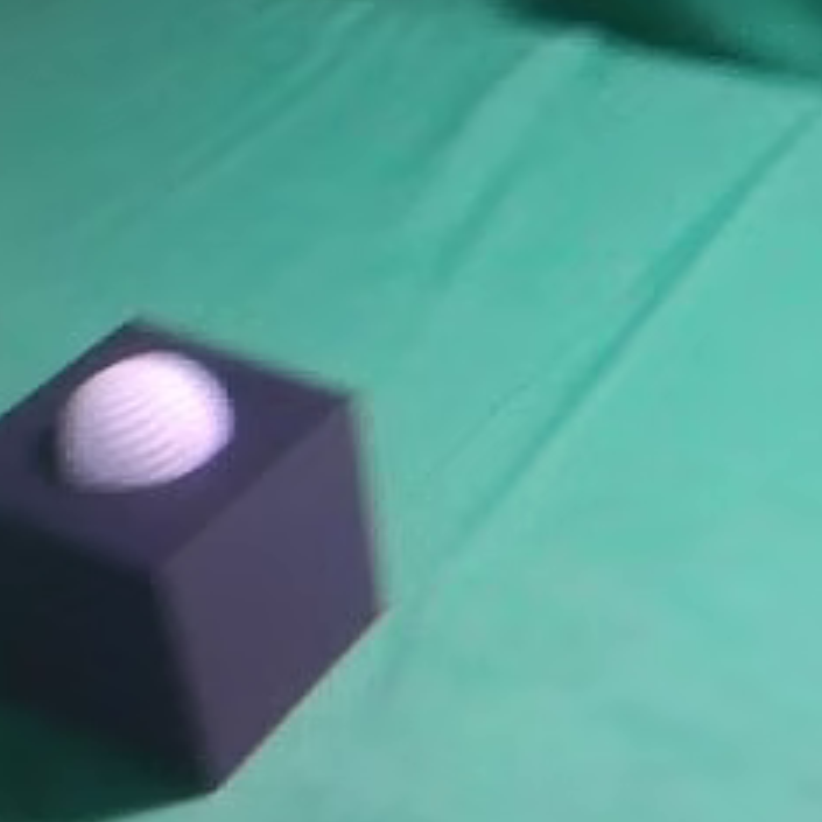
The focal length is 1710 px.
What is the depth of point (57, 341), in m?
0.646
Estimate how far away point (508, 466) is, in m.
0.576
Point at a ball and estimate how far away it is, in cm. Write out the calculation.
Position in the image: (152, 417)
Endpoints: (61, 441), (227, 400)
Size in the image = sqrt((227 - 61)**2 + (441 - 400)**2) = 171 px
True size ~ 4.3 cm
Distance from the camera = focal length * true size / size in the image = 1710 * 4.3 / 171 = 43.0 cm
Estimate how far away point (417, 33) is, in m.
0.838
